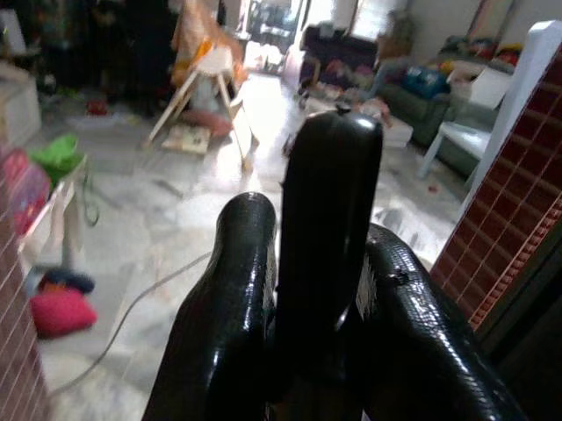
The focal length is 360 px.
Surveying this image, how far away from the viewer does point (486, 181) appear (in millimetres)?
763

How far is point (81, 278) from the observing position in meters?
1.133

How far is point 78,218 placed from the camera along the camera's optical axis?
1105 millimetres

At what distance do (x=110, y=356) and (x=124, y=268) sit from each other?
1.165 ft

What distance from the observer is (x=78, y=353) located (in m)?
0.974

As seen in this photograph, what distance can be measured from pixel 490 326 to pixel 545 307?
111 mm

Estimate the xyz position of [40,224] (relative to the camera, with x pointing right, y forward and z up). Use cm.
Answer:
(-57.7, 84.6, -3.4)

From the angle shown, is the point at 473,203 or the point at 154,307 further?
the point at 154,307

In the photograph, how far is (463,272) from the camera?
0.801 meters

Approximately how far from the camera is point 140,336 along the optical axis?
105.7cm

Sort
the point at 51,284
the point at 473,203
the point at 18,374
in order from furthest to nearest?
the point at 51,284 > the point at 473,203 > the point at 18,374

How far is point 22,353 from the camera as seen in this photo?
65.9 cm

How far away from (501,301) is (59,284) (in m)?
1.184

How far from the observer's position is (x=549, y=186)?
2.059ft

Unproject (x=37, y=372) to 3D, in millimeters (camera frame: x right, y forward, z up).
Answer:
(-514, 745, -340)

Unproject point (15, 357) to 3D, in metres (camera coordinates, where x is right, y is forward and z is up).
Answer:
(-0.470, 0.626, -0.260)

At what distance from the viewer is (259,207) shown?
0.095 meters

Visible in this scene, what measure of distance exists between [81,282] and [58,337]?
179 millimetres

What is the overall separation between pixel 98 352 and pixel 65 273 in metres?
0.295

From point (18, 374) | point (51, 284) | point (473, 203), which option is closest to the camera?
point (18, 374)

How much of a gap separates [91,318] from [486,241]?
41.42 inches

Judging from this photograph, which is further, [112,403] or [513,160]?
[112,403]

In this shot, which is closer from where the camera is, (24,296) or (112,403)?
(24,296)
